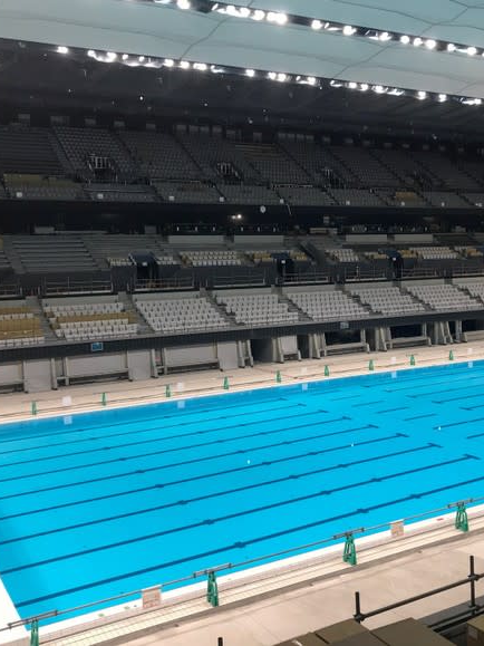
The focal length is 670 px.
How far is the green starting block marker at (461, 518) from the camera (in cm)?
765.6
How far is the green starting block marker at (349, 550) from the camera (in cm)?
689.8
